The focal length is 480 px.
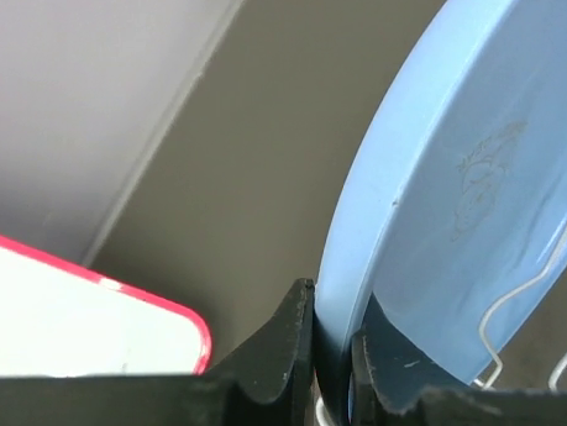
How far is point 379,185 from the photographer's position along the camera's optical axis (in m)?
0.10

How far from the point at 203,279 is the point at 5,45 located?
232mm

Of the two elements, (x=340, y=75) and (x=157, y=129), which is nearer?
(x=340, y=75)

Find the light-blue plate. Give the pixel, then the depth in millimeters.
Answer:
(508,143), 176 millimeters

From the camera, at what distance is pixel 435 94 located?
0.09 m

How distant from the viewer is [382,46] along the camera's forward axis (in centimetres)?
37.4

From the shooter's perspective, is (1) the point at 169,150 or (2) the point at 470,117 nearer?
(2) the point at 470,117

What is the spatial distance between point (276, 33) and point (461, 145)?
312 millimetres

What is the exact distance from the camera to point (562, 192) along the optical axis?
0.22 metres

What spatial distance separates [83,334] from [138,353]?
34mm

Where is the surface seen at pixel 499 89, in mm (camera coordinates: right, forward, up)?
(71, 153, 41)

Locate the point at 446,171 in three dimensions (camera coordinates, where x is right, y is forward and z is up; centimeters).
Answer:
(5.4, 15.5, 1.4)

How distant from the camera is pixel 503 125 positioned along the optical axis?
0.17m

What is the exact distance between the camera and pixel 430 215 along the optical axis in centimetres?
16.1

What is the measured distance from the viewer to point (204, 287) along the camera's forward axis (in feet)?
1.17

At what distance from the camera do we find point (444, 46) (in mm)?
97

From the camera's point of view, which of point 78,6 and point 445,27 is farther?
point 78,6

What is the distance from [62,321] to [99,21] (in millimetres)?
271
